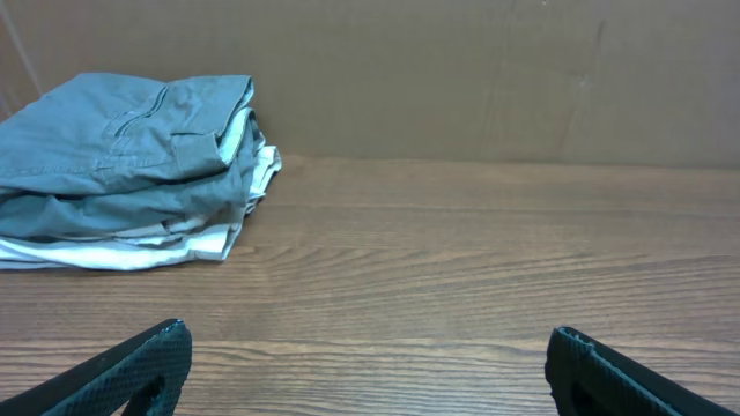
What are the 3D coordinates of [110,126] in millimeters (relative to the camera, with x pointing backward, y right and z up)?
(-384, -269, 85)

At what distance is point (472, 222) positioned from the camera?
46.3cm

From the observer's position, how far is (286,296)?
33.7 centimetres

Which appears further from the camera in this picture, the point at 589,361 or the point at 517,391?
the point at 517,391

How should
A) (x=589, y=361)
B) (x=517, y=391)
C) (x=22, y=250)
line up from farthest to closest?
(x=22, y=250) → (x=517, y=391) → (x=589, y=361)

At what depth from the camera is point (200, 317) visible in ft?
1.018

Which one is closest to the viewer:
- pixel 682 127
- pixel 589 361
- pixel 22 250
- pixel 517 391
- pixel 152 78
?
pixel 589 361

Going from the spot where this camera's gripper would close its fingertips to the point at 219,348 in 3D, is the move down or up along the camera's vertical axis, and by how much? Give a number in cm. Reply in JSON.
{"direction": "down", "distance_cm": 7.3}

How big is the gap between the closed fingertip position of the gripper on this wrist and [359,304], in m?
0.244

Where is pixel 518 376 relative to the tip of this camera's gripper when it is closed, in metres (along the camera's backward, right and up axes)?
(-0.184, 0.112, -0.092)

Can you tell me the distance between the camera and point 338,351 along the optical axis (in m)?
0.290

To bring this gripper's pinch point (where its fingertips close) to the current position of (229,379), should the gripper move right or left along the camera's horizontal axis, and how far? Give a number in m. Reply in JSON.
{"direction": "left", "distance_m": 0.099}

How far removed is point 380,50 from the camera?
52.8 centimetres

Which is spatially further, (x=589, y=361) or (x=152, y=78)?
(x=152, y=78)

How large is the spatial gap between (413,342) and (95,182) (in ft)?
1.022

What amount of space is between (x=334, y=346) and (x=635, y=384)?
0.829 ft

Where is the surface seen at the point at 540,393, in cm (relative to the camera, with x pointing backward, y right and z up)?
(-26.9, 12.2, -13.3)

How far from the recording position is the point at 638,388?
0.210 feet

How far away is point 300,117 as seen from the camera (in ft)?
1.884

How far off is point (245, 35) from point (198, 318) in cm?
38.2

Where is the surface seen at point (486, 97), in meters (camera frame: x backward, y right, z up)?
(-0.576, 0.177, 0.171)

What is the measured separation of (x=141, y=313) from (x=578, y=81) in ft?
2.108

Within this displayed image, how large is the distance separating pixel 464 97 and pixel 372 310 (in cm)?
38.3

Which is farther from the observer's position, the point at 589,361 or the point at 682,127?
the point at 682,127

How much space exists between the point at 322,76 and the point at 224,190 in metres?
0.266

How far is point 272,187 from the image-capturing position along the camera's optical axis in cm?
51.1

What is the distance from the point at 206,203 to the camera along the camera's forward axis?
13.81 inches
